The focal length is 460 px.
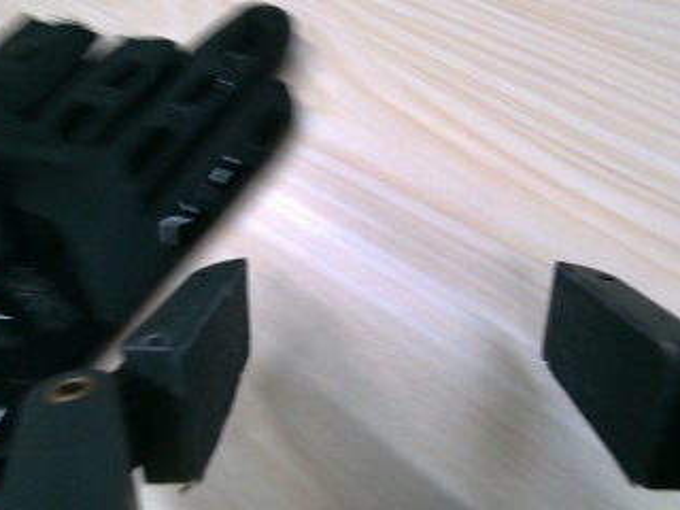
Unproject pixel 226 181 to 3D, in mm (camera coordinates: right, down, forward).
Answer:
(-33, -22, 137)

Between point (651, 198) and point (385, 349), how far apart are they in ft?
0.308

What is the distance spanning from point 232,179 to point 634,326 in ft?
0.355

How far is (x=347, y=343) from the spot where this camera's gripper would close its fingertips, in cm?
1.9

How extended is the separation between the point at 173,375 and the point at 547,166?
124mm

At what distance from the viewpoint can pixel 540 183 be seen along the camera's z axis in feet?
0.454

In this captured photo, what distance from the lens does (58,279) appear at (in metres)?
0.119

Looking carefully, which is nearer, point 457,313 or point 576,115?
point 457,313

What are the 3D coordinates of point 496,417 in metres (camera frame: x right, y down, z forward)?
(0.037, 0.039, 0.109)

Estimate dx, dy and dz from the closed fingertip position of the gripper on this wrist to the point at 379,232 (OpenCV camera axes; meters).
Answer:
(-0.001, -0.013, 0.019)

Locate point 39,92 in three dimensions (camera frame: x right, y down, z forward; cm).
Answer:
(-9.0, -4.9, 14.0)

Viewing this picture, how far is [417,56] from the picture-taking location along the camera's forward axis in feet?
0.534

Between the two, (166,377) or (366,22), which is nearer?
(166,377)

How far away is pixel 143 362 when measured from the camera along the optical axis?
6.5cm

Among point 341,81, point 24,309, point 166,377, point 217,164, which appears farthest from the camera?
point 341,81

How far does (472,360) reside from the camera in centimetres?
11.5

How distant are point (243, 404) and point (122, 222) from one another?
0.057 m

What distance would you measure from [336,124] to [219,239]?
2.09 inches

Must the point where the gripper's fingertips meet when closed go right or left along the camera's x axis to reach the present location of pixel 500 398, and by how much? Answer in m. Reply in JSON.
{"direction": "right", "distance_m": 0.027}

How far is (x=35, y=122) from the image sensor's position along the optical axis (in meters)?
0.135

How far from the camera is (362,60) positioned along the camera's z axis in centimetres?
16.2

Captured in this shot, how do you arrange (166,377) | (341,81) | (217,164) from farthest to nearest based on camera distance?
1. (341,81)
2. (217,164)
3. (166,377)

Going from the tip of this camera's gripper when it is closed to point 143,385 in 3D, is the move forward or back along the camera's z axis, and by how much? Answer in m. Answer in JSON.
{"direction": "back", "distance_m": 0.047}

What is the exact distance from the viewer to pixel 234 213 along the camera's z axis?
5.30 inches

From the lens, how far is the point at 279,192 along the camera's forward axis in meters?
0.138

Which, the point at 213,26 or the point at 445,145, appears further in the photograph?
the point at 213,26

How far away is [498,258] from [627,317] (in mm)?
58
